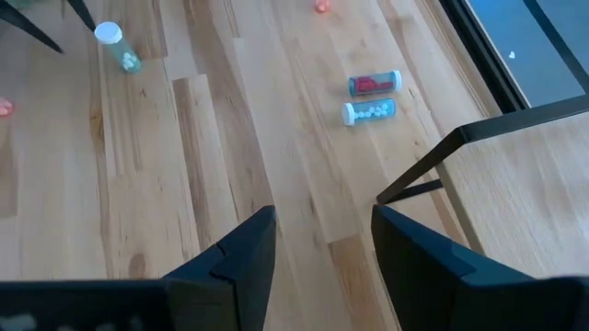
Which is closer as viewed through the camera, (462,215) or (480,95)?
(462,215)

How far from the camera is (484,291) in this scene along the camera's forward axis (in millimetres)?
51

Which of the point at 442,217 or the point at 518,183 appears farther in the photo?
the point at 442,217

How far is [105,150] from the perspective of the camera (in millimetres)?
346

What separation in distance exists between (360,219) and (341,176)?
0.178 ft

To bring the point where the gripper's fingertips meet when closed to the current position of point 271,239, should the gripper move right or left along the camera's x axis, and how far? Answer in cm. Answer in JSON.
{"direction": "left", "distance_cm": 2.0}

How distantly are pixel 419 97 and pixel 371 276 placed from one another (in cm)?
23.7

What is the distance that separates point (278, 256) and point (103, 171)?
22.2 cm

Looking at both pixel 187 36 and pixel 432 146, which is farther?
pixel 187 36

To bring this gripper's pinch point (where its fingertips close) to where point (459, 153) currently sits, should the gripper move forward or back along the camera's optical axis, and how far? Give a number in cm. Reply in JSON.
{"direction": "forward", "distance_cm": 9.8}

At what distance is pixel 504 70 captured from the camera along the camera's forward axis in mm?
400

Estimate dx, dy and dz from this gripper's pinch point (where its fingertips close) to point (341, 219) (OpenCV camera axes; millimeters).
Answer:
(35, 42, 227)

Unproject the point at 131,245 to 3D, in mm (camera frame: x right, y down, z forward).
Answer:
(-180, 84, 313)

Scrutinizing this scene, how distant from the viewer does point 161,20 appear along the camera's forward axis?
414 millimetres

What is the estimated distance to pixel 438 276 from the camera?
6.4 cm

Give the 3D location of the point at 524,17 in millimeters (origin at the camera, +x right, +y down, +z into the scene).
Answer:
(1216, -813, 1611)

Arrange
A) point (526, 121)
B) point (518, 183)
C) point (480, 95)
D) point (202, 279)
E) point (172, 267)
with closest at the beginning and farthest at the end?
point (202, 279) → point (526, 121) → point (518, 183) → point (172, 267) → point (480, 95)

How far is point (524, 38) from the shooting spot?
5.118 ft

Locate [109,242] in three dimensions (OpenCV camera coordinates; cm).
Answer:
(-20.3, 8.1, 31.3)

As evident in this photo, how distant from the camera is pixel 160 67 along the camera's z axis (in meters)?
0.388

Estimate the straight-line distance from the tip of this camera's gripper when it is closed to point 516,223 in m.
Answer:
0.155

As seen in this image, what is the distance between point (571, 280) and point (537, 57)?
1982 mm

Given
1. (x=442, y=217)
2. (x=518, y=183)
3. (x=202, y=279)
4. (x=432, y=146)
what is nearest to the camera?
(x=202, y=279)

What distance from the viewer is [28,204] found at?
320 mm

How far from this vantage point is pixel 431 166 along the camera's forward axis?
0.216m

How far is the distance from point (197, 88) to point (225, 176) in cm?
12.4

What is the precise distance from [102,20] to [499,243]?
1.709 ft
